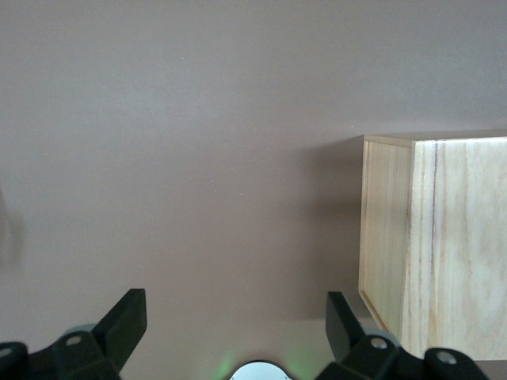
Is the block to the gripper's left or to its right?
right

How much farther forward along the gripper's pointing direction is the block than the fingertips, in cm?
27.0 centimetres ahead.

